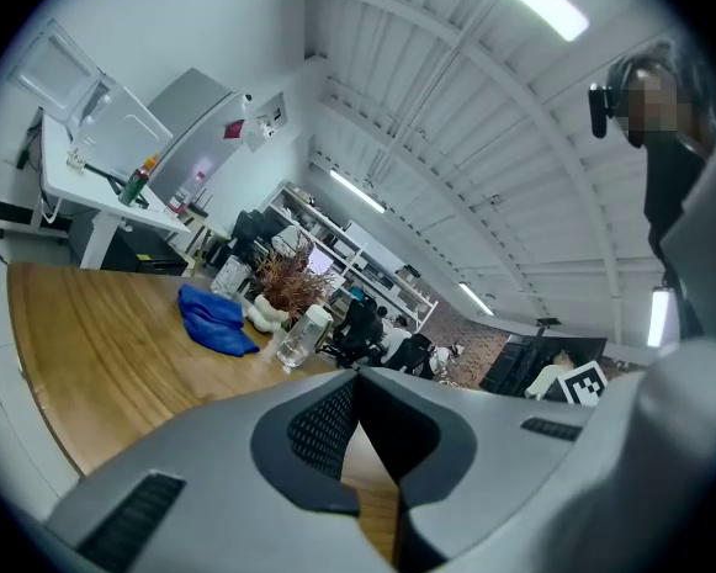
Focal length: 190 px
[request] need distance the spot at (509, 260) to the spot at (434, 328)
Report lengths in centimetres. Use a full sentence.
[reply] The estimated distance from the spot at (434, 328) to the spot at (509, 260) is 230.1 centimetres.
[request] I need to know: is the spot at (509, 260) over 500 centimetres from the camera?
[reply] No.
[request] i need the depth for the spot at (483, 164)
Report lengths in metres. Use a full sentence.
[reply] From where the picture was taken, the spot at (483, 164) is about 1.608 metres away.
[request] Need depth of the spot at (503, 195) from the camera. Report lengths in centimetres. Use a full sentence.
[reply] The range from the camera to the spot at (503, 195) is 175.7 centimetres.
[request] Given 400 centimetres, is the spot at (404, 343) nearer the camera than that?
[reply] Yes.
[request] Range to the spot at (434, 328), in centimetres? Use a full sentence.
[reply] The distance between the lens and the spot at (434, 328) is 421.3 centimetres.
